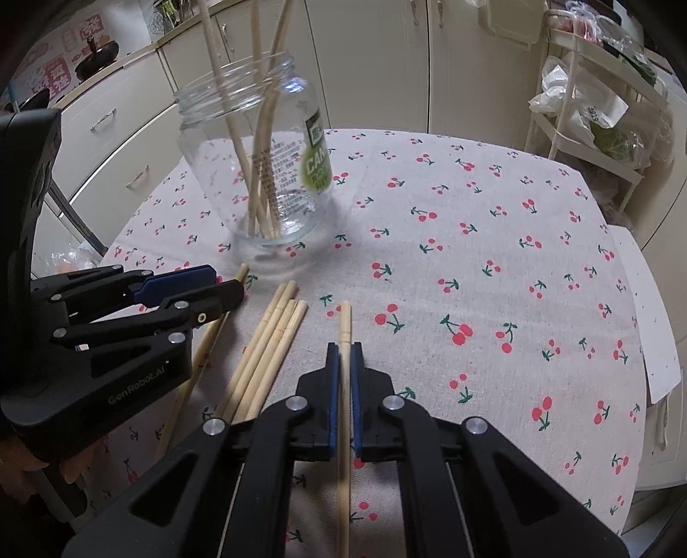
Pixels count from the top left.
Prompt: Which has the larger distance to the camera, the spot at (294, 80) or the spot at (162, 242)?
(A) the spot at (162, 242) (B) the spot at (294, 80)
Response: (A)

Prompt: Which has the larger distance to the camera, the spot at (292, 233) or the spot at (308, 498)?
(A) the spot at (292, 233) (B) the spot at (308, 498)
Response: (A)

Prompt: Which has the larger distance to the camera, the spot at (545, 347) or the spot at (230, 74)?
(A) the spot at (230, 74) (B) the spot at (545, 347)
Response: (B)

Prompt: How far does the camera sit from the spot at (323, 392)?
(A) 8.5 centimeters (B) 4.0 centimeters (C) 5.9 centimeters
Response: (A)

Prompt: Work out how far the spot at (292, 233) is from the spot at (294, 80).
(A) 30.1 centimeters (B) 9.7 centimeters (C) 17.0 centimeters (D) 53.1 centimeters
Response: (B)

